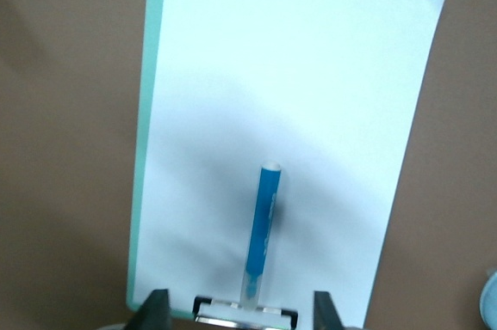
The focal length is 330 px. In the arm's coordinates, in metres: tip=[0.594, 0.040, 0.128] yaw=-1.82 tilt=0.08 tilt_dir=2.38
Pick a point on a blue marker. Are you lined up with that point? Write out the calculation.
Blue marker: at (262, 227)
Spot straight below the gripper: (256, 230)
Error right in the image ≈ 0.004 m
Error up in the image ≈ 0.003 m
Image right, in the arm's axes = (cos(yaw), sin(yaw)) = (cos(-1.82), sin(-1.82)) = (-0.247, -0.969)
Image up, in the arm's axes = (-sin(yaw), cos(yaw)) = (0.969, -0.247)
Move = error right · image right + error up · image up = 0.004 · (-0.247, -0.969) + 0.003 · (0.969, -0.247) = (0.002, -0.005) m
New position = tip + move = (0.594, 0.040) + (0.002, -0.005) = (0.596, 0.035) m
Length of the move = √(0.002² + (-0.005)²) = 0.005 m
Lined up (within 0.02 m)? 0.005 < 0.02, so yes
